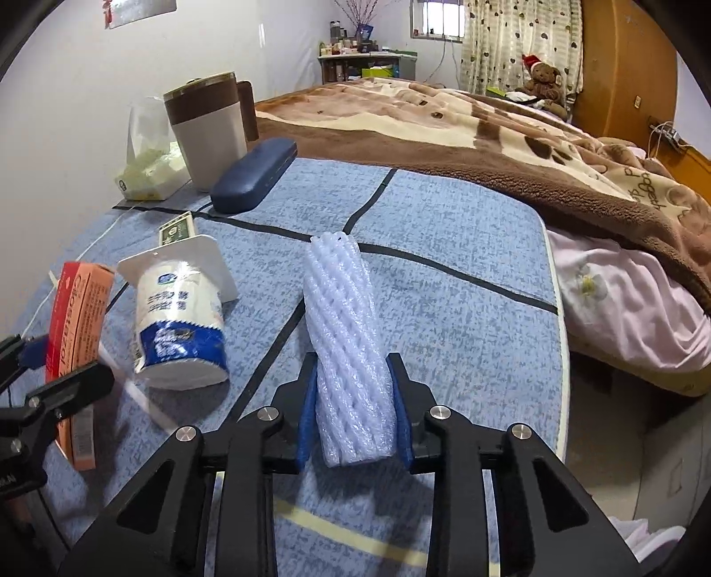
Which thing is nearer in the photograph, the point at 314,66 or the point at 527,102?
the point at 527,102

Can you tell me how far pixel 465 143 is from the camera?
18.57 inches

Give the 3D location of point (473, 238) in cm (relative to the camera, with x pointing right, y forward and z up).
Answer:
(9.4, 19.0, 4.2)

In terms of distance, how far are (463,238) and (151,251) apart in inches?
7.97

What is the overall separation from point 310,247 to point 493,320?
0.112 m

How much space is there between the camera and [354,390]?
0.096m

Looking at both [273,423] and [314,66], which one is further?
[314,66]

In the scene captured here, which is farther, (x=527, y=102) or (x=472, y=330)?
(x=527, y=102)

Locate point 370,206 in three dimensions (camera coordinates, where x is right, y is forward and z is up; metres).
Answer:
(0.018, 0.222, 0.074)

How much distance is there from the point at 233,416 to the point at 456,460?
10.4 centimetres

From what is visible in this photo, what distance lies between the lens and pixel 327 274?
0.129 meters

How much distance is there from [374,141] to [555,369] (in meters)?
0.480

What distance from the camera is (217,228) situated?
21.7cm

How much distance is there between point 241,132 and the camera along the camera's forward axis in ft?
0.843

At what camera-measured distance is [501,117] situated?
0.638 meters

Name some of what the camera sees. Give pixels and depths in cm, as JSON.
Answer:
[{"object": "wrapped roll", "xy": [177, 328], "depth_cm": 10.0}, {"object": "bed", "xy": [489, 161], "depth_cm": 38.3}, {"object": "blanket", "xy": [444, 128], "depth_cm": 54.7}, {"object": "foam sleeve", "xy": [346, 350], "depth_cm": 10.6}]

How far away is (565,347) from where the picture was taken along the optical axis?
12.6 cm

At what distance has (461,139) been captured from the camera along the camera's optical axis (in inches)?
19.33
